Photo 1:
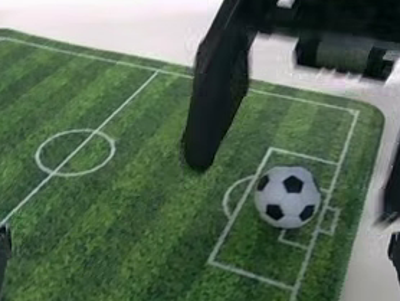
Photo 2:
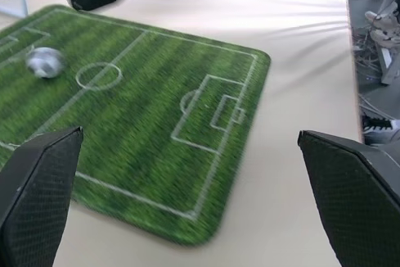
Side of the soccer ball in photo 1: right.
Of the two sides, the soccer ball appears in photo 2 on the left.
